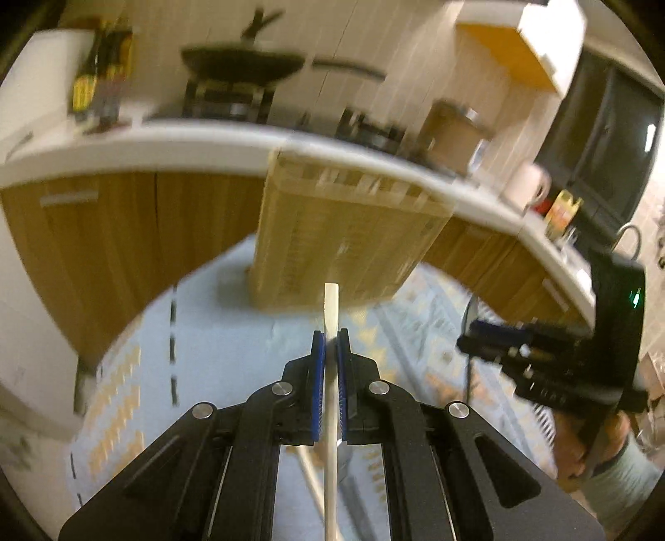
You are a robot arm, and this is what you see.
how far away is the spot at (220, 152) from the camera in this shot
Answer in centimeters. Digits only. 30.3
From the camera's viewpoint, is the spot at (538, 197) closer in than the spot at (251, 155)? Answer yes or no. No.
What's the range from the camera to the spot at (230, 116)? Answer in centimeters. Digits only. 39.9
